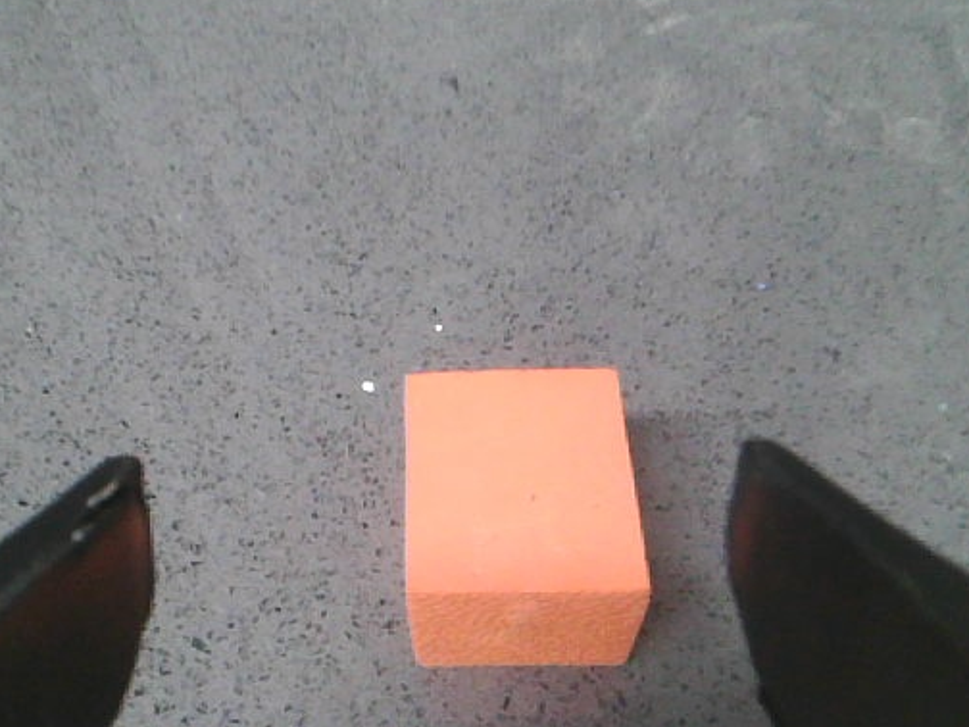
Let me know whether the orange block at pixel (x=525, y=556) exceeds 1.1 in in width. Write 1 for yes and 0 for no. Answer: 1
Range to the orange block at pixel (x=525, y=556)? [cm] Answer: 23.6 cm
